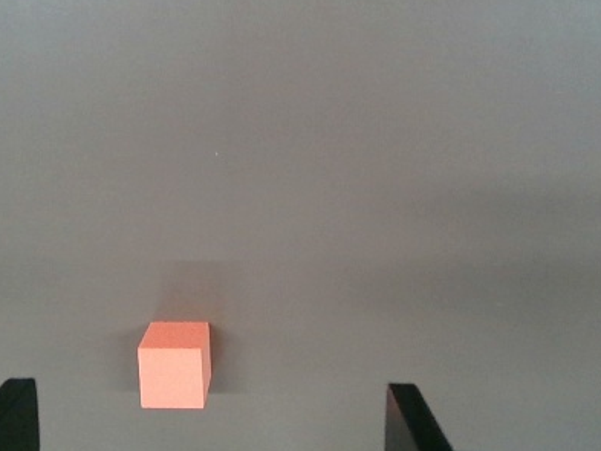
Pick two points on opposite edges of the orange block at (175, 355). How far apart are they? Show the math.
Real span ≈ 8.3 cm
Edge pixels: (175, 321), (175, 408)
Apparent span = 408 - 321 = 87 px
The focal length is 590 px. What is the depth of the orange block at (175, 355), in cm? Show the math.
Distance = focal length * real span / apparent span = 590 * 8.3 / 87 = 56.3 cm
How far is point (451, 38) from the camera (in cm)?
53.9
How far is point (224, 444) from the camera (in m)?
0.638
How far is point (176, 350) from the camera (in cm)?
55.6
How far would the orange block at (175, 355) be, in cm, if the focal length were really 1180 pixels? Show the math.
Distance = focal length * real span / apparent span = 1180 * 8.3 / 87 = 112.6 cm
